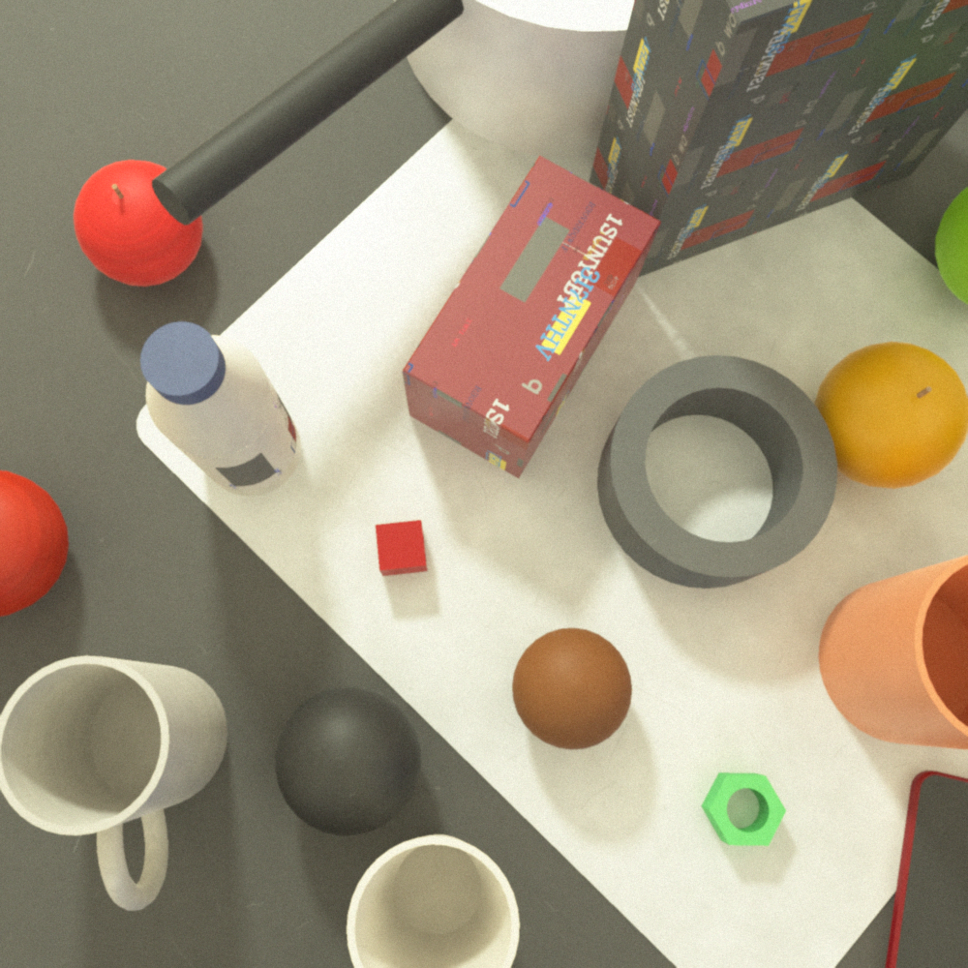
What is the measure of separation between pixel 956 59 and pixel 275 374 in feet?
1.169

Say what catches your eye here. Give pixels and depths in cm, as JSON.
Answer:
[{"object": "ball", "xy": [572, 688], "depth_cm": 45.6}]

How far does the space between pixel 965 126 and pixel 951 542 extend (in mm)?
244

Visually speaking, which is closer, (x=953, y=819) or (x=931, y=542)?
(x=953, y=819)

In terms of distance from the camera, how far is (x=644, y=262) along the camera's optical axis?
54.0 centimetres

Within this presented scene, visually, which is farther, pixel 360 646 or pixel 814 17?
pixel 360 646

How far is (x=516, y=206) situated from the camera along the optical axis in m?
0.484

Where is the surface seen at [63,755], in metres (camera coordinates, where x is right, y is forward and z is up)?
(-0.190, 0.461, -0.123)

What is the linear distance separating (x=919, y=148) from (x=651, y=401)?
0.679 feet

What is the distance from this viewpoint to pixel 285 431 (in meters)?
0.486

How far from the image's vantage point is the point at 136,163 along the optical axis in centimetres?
51.3

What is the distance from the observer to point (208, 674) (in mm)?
510

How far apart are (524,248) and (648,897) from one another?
12.46 inches

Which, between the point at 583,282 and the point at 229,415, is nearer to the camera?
the point at 229,415

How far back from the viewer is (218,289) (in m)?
0.553

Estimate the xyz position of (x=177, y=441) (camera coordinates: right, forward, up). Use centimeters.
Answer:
(-12.9, 43.1, 1.8)

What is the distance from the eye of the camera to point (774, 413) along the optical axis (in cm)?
49.9

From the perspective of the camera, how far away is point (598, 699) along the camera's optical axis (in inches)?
18.01
